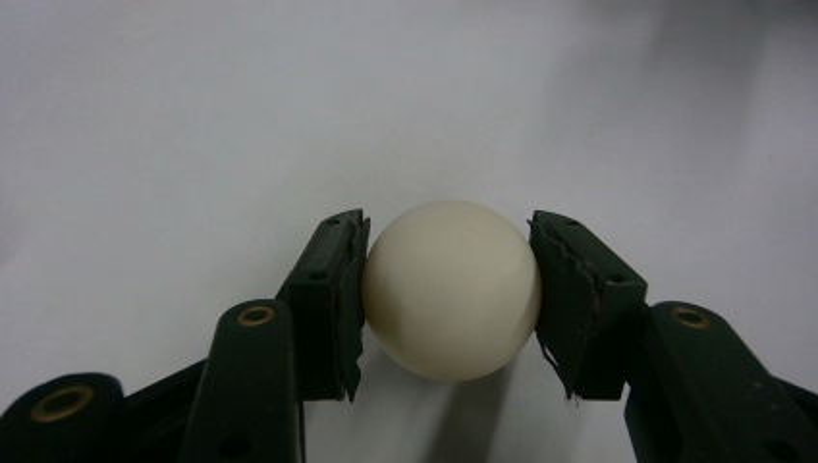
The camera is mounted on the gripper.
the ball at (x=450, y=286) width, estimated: 3.3 centimetres
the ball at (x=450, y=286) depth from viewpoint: 7.0 centimetres
